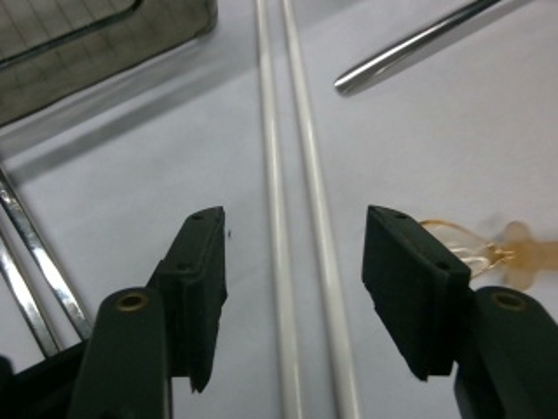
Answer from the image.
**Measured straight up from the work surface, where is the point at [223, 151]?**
0.0 cm

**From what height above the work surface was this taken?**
15.1 cm

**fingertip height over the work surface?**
4.0 cm

